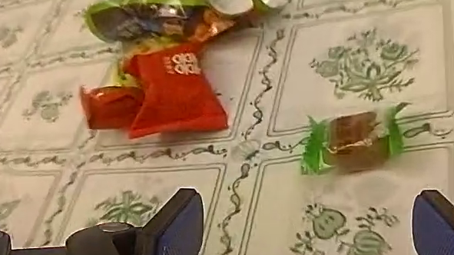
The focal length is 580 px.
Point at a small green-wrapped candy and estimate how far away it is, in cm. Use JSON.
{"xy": [361, 141], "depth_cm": 22.0}
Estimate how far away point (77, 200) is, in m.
0.27
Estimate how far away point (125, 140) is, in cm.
28.7
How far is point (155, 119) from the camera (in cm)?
26.7
